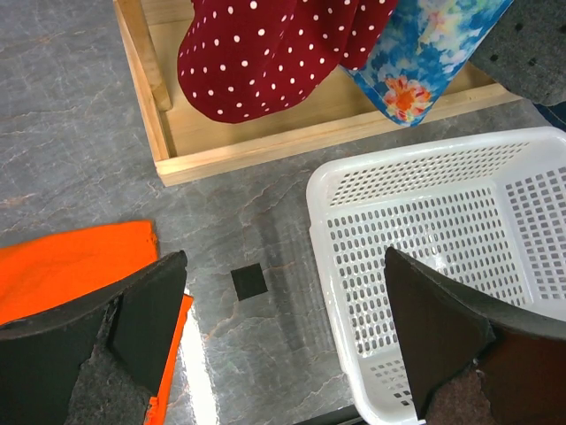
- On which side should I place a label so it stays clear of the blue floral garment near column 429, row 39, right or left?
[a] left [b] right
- [a] left
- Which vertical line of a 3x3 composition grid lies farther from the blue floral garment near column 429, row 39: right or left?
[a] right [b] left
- [b] left
